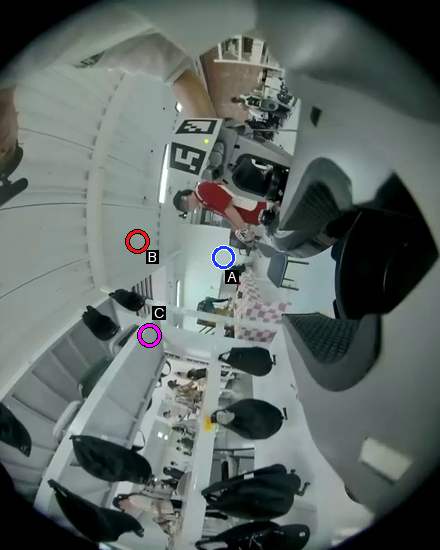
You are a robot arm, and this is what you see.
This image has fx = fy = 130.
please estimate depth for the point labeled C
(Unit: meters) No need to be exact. approx. 0.7 m
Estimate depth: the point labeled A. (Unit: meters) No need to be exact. approx. 4.5 m
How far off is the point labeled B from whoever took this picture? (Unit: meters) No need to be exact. approx. 2.5 m
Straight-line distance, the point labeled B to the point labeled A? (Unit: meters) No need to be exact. approx. 2.8 m
